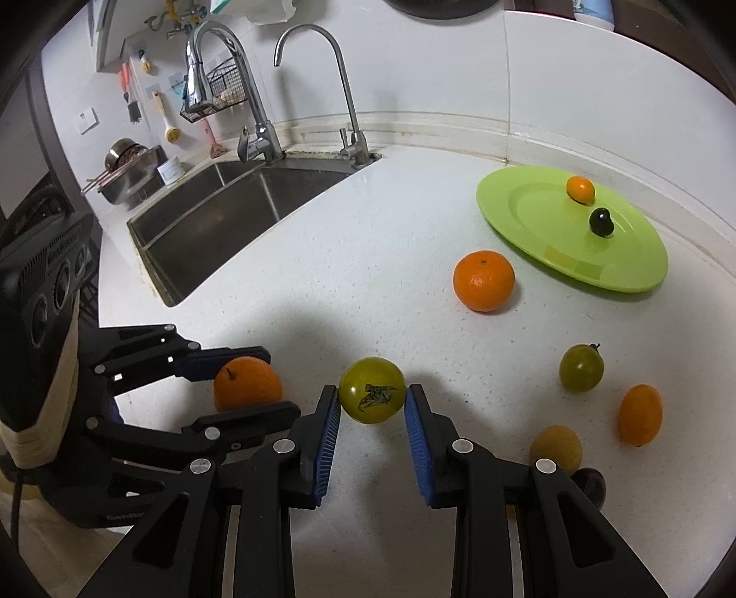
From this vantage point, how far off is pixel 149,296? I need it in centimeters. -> I'd estimate 27.5 cm.
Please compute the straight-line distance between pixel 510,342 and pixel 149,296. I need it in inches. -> It comes to 15.1 in.
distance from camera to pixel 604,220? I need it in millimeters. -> 192 mm, roughly.
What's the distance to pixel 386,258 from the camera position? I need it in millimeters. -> About 232 mm from the camera.
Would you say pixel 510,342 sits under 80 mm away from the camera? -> No.
